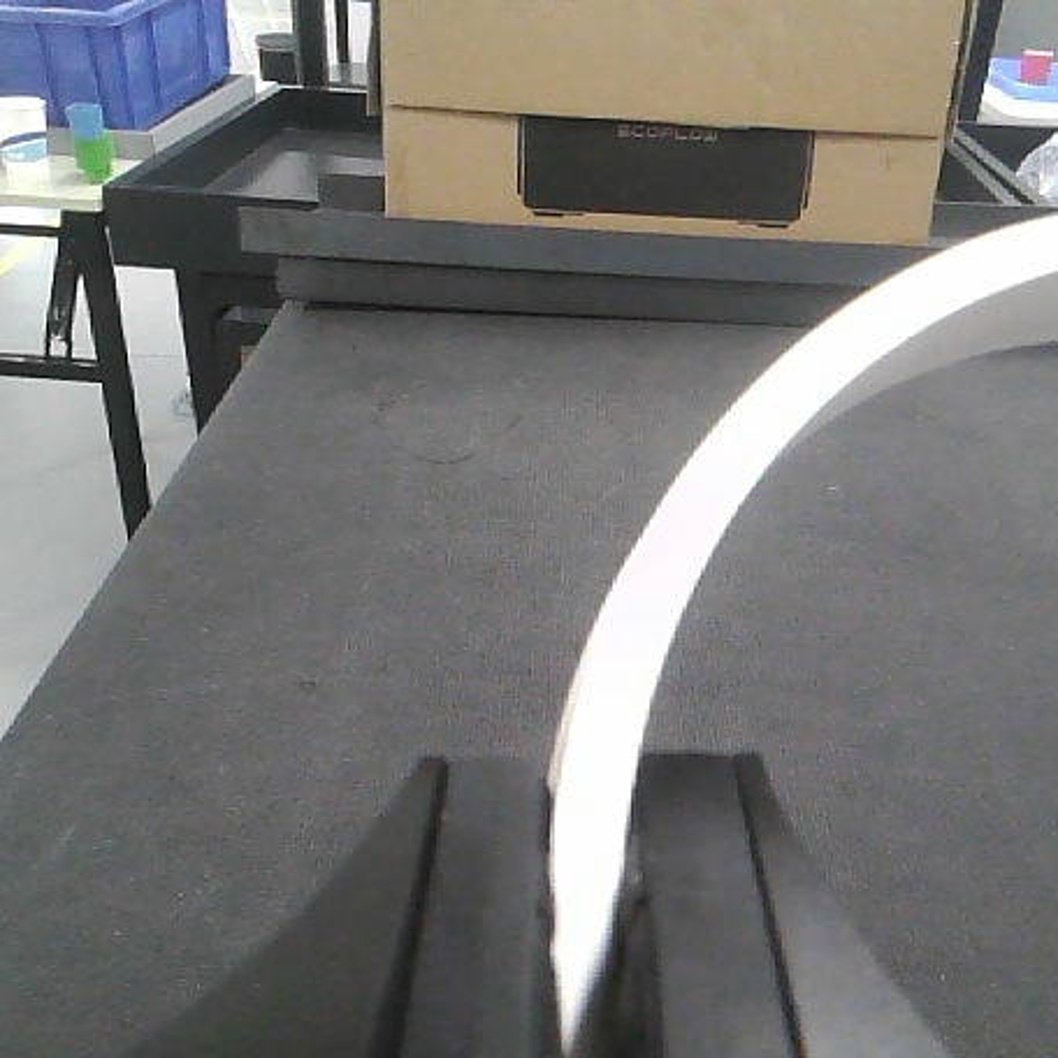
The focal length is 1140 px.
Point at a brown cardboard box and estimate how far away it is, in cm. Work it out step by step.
Location: (854, 75)
Opposite edges: (386, 120), (945, 120)
Size in pixels = 945 - 386 = 559 px
Actual size ~ 45.8 cm
Distance = focal length * actual size / size in pixels = 1140 * 45.8 / 559 = 93.4 cm
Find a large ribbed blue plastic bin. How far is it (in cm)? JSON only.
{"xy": [133, 56], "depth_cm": 151.9}
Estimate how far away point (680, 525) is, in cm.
11.1
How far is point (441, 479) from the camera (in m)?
0.758
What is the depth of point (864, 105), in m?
0.943
